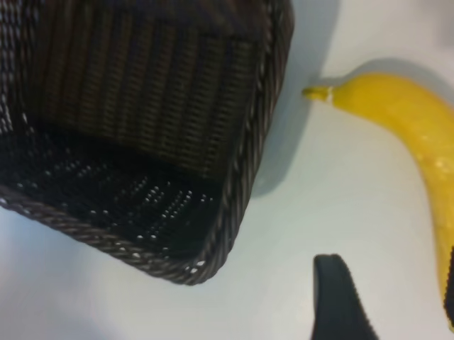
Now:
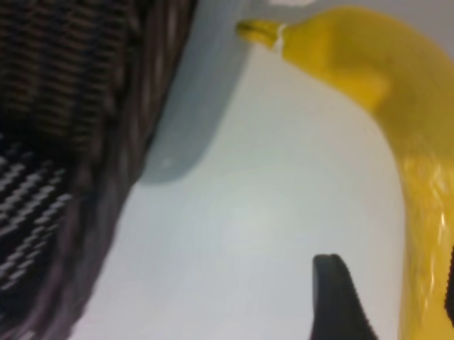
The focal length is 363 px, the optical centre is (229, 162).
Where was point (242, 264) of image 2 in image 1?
[314, 255]
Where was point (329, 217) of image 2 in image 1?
[372, 216]
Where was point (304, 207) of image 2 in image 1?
[354, 210]
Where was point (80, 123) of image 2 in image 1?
[201, 166]
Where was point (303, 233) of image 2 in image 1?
[355, 229]
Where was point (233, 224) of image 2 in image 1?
[305, 226]
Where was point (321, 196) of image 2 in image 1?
[365, 202]
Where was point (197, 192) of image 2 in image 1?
[279, 205]
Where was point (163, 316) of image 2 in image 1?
[260, 298]
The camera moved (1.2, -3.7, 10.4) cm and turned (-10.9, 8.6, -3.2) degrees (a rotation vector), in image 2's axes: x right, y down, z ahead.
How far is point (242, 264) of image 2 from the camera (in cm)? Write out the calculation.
Same point in image 1: (314, 255)
Lens distortion: small
With the camera's turn undone = (314, 255) rotated by (10.9, -8.6, 3.2) degrees = (253, 186)
Shift in y = 186 - 264 = -78 px
Pixels from centre = 186 - 162 = 24 px
Depth = (focal length * move down - pixels from centre * move ahead) / shift = (363 * (-3.7) - 24 * 10.4) / (-78) = (-1343.1 - 249.6) / (-78) = -1592.7 / (-78) = 20.4 cm
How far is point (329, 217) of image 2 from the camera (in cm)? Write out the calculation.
Same point in image 1: (372, 216)
Lens distortion: small
With the camera's turn undone = (372, 216) rotated by (10.9, -8.6, 3.2) degrees = (310, 152)
Shift in y = 152 - 217 = -65 px
Pixels from centre = 152 - 162 = -10 px
Depth = (focal length * move down - pixels from centre * move ahead) / shift = (363 * (-3.7) - (-10) * 10.4) / (-65) = (-1343.1 - (-104)) / (-65) = -1239.1 / (-65) = 19.1 cm
